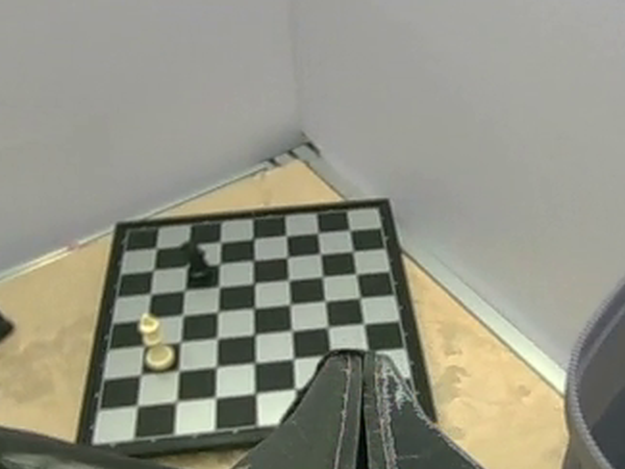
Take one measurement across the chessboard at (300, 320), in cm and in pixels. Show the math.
Physical size ~ 31.4 cm
Endpoints: (94, 343), (412, 309)
Apparent size = sqrt((412 - 94)**2 + (343 - 309)**2) = 320 px
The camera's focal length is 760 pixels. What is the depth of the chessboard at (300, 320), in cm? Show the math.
Depth = focal length * physical size / apparent size = 760 * 31.4 / 320 = 74.6 cm
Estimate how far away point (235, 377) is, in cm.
70.2
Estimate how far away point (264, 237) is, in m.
0.843
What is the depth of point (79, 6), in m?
0.772
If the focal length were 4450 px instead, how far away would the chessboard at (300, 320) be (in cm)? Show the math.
Depth = focal length * physical size / apparent size = 4450 * 31.4 / 320 = 436.7 cm
